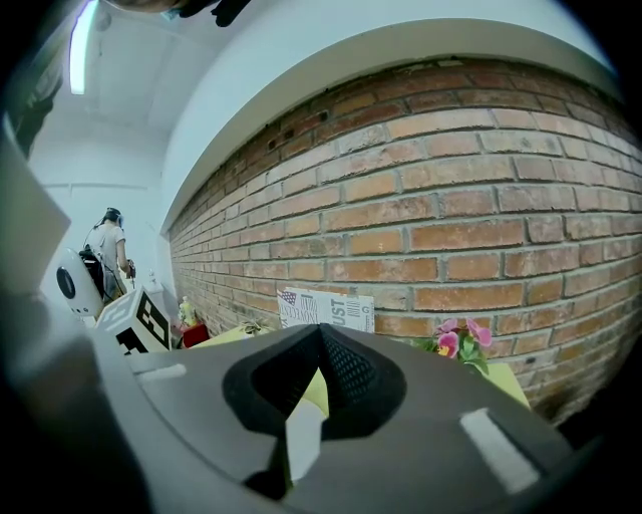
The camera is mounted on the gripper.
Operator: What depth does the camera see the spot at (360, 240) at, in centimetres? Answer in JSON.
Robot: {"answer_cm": 31.0}
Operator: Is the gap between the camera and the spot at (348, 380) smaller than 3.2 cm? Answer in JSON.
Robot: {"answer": false}
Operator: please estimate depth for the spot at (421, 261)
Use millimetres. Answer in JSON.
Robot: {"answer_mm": 252}
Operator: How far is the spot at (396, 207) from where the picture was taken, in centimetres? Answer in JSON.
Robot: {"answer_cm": 26.7}
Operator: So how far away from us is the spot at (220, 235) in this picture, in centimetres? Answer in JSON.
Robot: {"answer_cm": 63.1}
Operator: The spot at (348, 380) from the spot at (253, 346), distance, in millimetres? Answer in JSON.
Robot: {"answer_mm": 57}
